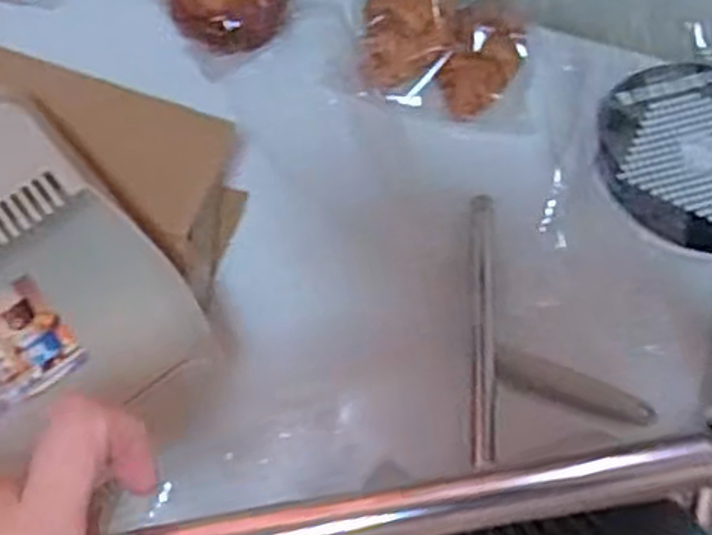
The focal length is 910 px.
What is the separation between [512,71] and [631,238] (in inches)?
6.86

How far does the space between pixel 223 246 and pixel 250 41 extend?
0.183 m

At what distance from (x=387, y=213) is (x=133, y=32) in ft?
0.885

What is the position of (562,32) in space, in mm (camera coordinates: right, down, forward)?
(170, -194, 763)

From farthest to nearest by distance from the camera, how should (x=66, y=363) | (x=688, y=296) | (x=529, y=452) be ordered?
1. (x=688, y=296)
2. (x=529, y=452)
3. (x=66, y=363)

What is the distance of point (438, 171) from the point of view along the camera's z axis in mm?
747

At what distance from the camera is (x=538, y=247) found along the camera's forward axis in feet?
2.300

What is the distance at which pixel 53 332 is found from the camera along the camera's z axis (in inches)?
22.20

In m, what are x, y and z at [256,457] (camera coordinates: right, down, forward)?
(-0.069, 0.131, 0.629)

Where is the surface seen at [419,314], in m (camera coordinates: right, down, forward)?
(0.047, 0.035, 0.691)

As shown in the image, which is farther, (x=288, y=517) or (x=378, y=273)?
(x=378, y=273)

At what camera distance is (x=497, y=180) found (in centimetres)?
74.2

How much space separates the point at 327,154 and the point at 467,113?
125 millimetres

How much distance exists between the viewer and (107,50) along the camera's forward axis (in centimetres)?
76.6

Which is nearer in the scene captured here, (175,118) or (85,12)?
(175,118)

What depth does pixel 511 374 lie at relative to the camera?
657 mm

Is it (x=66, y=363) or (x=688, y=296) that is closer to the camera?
(x=66, y=363)

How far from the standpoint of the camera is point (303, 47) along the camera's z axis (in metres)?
0.770

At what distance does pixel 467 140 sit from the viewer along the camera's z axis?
76.2 cm

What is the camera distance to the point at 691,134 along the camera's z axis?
770 mm

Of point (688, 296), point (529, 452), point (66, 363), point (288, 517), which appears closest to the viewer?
point (288, 517)

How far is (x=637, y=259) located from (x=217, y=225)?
0.323 meters

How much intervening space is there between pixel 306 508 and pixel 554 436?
31.4 centimetres
